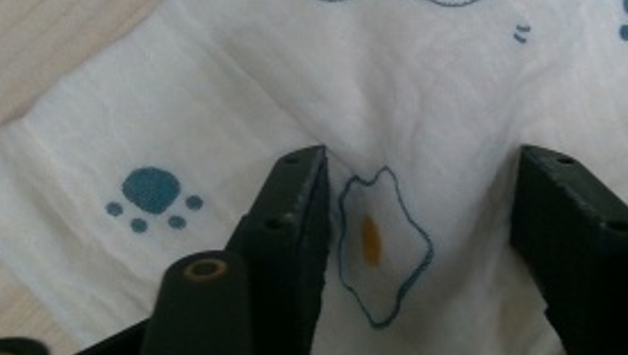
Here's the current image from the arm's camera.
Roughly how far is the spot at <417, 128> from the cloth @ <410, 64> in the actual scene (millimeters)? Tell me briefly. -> Looks like 12 millimetres.
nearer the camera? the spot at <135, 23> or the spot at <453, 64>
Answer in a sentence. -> The nearer one is the spot at <453, 64>.
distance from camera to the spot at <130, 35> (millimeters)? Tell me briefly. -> Estimated at 118 millimetres.
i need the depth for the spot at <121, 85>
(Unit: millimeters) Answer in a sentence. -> The camera is 117 millimetres from the spot at <121, 85>.
